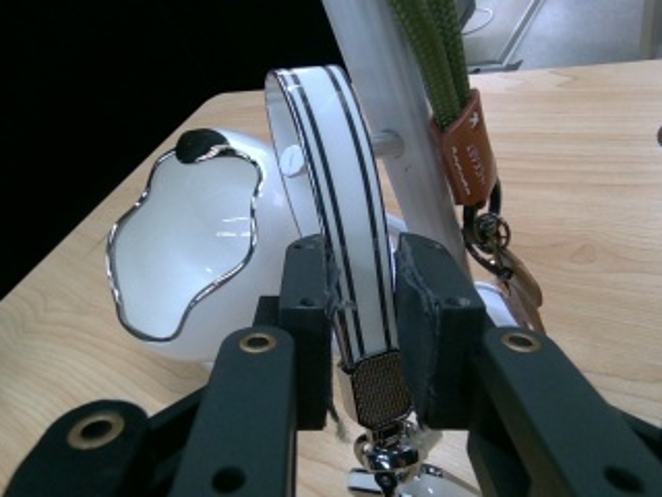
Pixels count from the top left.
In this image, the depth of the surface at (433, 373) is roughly 8cm.
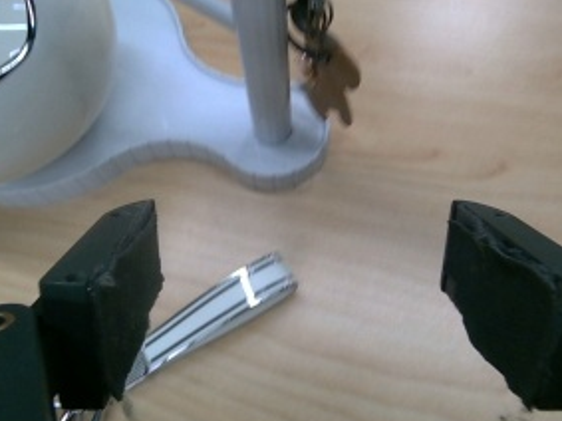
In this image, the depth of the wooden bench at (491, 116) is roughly 23cm.
